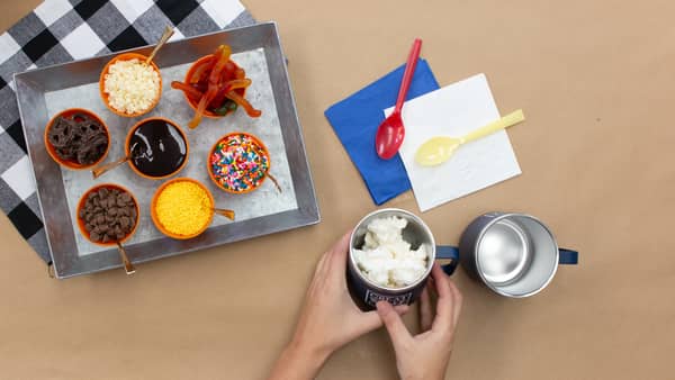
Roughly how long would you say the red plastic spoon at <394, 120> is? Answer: Roughly 5.7 in
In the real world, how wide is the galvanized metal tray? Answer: Roughly 12.3 in
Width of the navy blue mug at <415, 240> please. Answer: Roughly 4.0 in
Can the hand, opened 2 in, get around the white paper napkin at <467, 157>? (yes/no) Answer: No
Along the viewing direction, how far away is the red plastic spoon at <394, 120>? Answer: Roughly 30.5 in
